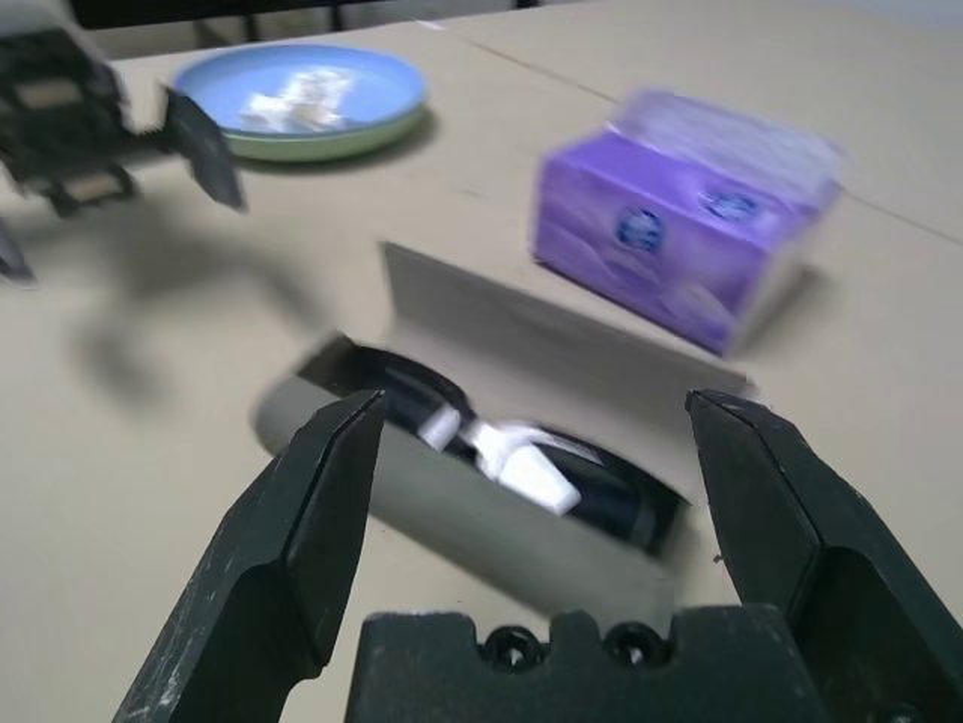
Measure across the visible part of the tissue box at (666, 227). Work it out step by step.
Actual size ≈ 10.2 cm
Edge pixels: (627, 306), (726, 110)
Size in the image = √((726 − 627)² + (306 − 110)²) = 220 px
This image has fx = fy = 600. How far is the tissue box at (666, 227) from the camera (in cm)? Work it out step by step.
Distance = focal length × actual size ÷ size in the image = 600 × 10.2 ÷ 220 = 27.8 cm
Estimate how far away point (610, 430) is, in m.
0.243
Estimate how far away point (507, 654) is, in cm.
6.3
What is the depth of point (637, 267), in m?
0.287
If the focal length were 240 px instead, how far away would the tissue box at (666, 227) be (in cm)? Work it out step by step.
Distance = focal length × actual size ÷ size in the image = 240 × 10.2 ÷ 220 = 11.1 cm
